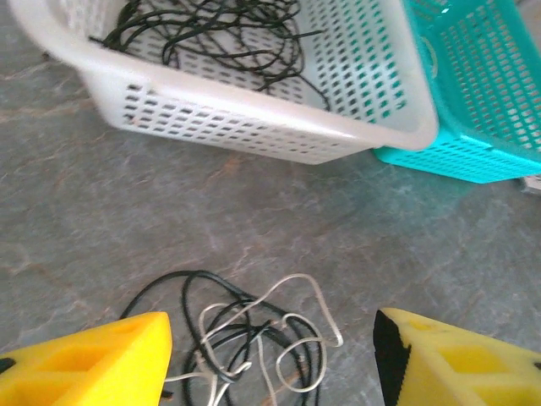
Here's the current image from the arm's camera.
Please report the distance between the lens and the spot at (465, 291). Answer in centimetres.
~35.1 centimetres

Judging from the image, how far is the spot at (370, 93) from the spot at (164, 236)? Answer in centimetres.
~21.1 centimetres

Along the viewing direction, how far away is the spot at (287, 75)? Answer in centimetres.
~33.3 centimetres

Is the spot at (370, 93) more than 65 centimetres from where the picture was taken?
Nope

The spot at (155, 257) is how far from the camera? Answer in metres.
~0.225 metres

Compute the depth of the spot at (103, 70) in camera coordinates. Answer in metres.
~0.145 metres

